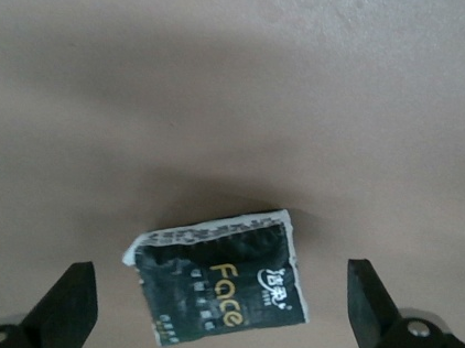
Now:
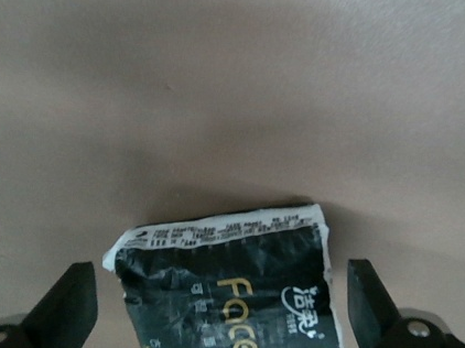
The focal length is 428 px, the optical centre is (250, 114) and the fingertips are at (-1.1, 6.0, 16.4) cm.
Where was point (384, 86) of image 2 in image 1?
[332, 119]
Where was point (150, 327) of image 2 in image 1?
[161, 305]
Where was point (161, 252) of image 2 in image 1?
[168, 248]
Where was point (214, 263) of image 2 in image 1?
[208, 254]
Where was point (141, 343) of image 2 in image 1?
[154, 318]
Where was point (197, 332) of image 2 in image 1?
[196, 306]
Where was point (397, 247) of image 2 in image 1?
[351, 242]
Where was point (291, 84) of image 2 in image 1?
[262, 118]
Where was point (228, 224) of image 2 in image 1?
[218, 226]
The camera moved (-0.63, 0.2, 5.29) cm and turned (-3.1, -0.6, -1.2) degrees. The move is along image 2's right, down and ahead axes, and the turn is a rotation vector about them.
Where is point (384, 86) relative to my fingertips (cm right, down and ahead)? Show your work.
In image 1: (332, 119)
Lens distortion: small
With the camera's turn undone = (332, 119) rotated by (3.1, 0.6, 1.2) degrees = (337, 98)
Disparity in x = 337 - 384 = -47 px
Pixels from centre = 337 - 250 = 87 px
Depth = (focal length × move right - pixels from centre × move ahead) / disparity = (428 × (-0.63) - 87 × 5.29) / (-47) = (-269.64 - 460.23) / (-47) = -729.87 / (-47) = 15.5 cm
Right of the camera = (x - centre x) × depth / focal length = (384 - 250) × 15.5 / 428 = 4.9 cm
Down from the camera = (y - centre y) × depth / focal length = (86 - 114) × 15.5 / 428 = -1.0 cm
From the fingertips = (right, down, depth) - fingertips = (4.9, -1.0, 15.5) - (-1.1, 6.0, 16.4) = (6.0, -7.0, -0.9) cm
Between the fingers? no
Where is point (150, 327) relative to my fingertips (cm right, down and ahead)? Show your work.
In image 1: (161, 305)
Lens distortion: small
With the camera's turn undone = (161, 305) rotated by (3.1, 0.6, 1.2) degrees = (164, 276)
Disparity in y = 276 - 327 = -51 px
Pixels from centre = 276 - 114 = 162 px
Depth = (focal length × move down - pixels from centre × move ahead) / disparity = (428 × 0.2 - 162 × 5.29) / (-51) = (85.6 - 856.98) / (-51) = -771.38 / (-51) = 15.1 cm
Right of the camera = (x - centre x) × depth / focal length = (150 - 250) × 15.1 / 428 = -3.5 cm
Down from the camera = (y - centre y) × depth / focal length = (327 - 114) × 15.1 / 428 = 7.5 cm
From the fingertips = (right, down, depth) - fingertips = (-3.5, 7.5, 15.1) - (-1.1, 6.0, 16.4) = (-2.4, 1.5, -1.3) cm
Between the fingers? maybe
